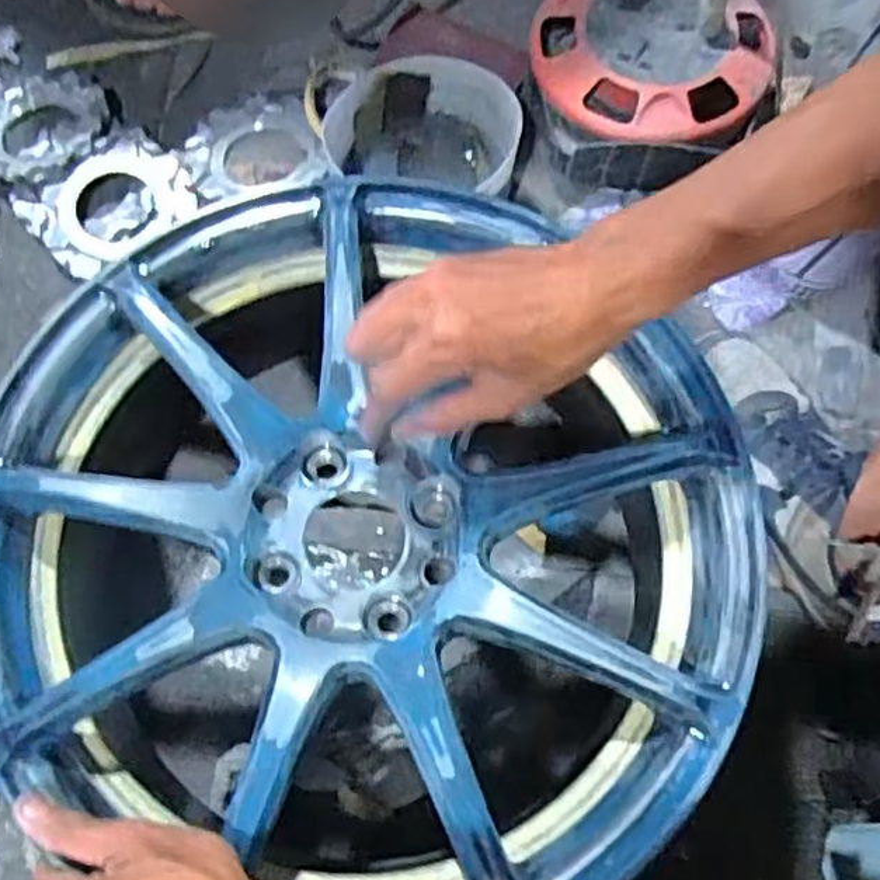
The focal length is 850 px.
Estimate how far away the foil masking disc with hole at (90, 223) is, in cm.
76.0
